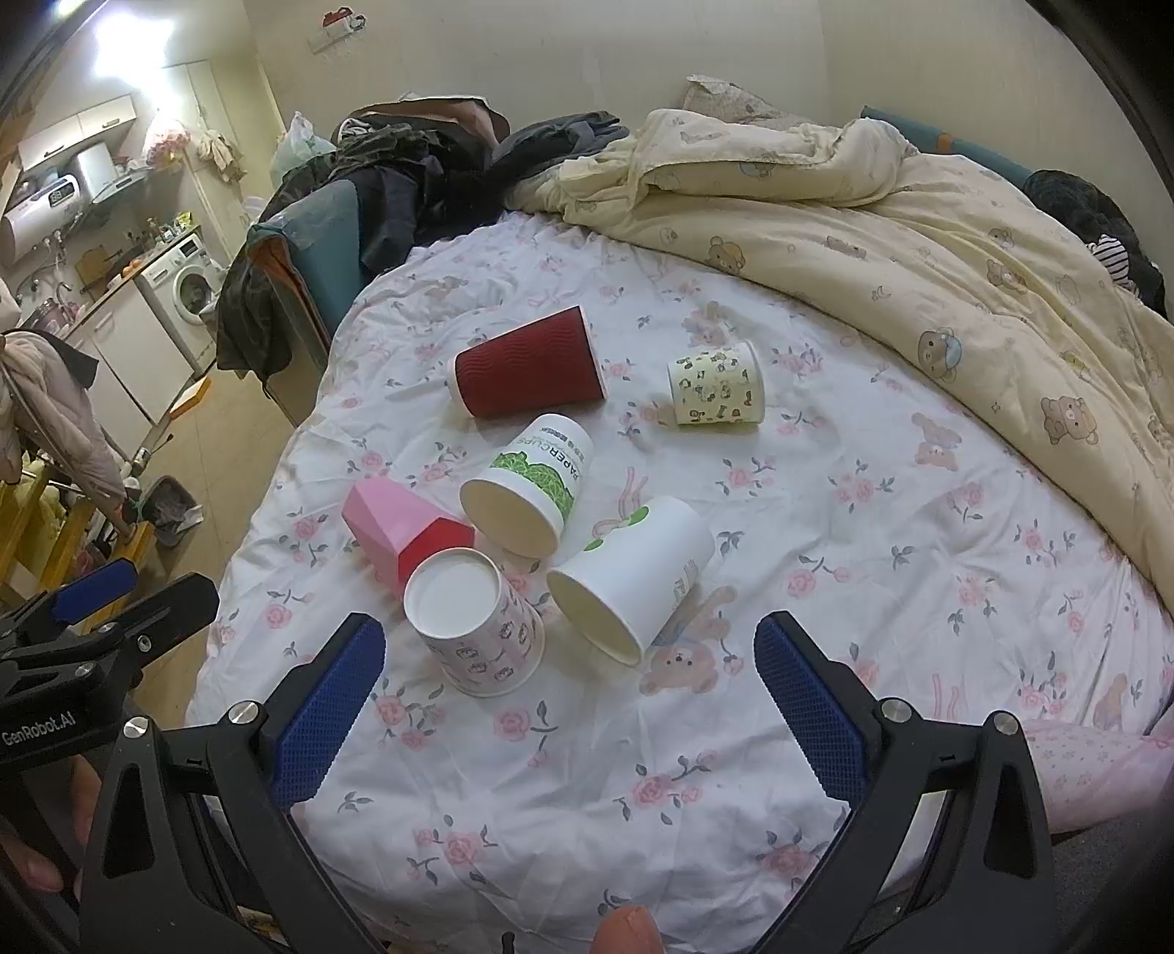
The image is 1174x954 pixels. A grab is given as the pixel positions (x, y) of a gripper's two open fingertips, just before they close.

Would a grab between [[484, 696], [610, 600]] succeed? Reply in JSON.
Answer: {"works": false, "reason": "slips"}

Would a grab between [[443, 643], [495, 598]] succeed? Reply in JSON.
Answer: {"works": false, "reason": "too_narrow"}

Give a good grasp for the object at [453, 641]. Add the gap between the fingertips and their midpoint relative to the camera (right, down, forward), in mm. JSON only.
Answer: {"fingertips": [[416, 664], [527, 580]], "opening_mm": 79, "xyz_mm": [-54, 73, 236]}

